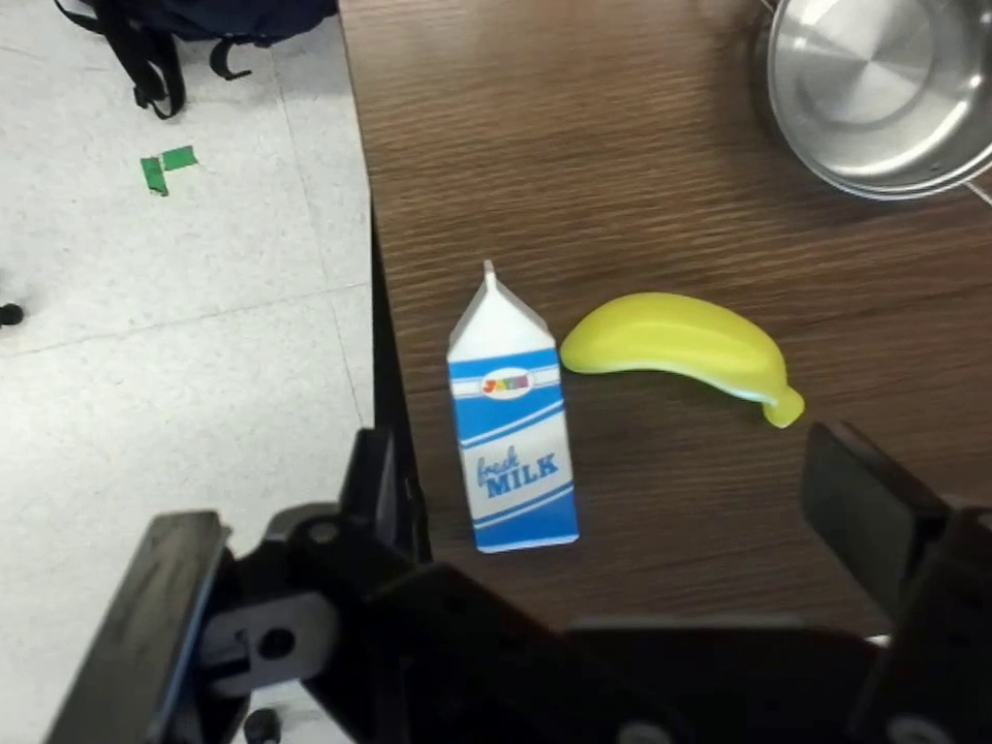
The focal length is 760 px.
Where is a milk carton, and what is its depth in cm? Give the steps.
Pixel: (516, 444)
Opposite edges: (490, 262), (526, 548)
Size in the image = √((526 - 490)² + (548 - 262)²) = 288 px
True size ≈ 10.7 cm
Depth = focal length · true size / size in the image = 760 · 10.7 / 288 = 28.2 cm
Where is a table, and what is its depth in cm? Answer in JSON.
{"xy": [548, 155], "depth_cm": 29.7}
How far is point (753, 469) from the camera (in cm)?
32.7
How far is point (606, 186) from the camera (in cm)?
30.0
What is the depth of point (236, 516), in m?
1.110
